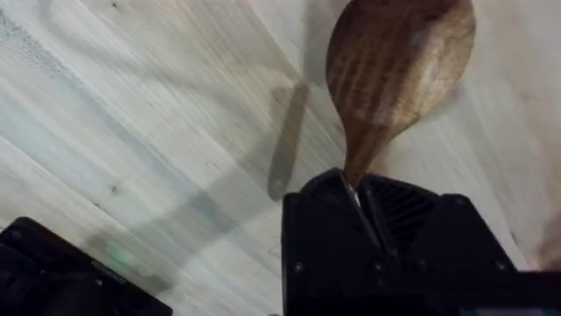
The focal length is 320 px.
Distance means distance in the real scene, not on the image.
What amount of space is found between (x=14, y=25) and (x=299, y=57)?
206 mm

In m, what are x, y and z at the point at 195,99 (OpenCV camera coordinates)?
(-0.068, -0.051, 0.262)

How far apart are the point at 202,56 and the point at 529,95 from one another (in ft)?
0.919

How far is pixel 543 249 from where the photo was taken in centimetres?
37.6

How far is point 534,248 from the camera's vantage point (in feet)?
1.227

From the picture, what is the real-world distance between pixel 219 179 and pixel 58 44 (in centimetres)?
16.3

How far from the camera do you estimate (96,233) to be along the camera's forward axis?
32.4 cm

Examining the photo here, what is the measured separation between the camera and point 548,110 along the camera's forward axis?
0.286 meters

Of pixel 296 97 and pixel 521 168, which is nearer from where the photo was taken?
pixel 296 97

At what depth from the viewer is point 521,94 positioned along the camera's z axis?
0.276 metres

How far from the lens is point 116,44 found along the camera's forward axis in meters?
0.238

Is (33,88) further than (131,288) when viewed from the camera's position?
No

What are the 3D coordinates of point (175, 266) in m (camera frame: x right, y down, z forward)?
(-0.113, 0.116, 0.353)

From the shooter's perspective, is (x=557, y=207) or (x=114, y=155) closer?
(x=114, y=155)

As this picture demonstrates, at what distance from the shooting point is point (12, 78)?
9.68 inches

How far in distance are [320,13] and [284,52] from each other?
0.124 ft

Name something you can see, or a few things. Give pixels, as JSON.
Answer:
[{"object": "spoon", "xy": [399, 61]}]

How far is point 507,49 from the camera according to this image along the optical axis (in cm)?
25.6
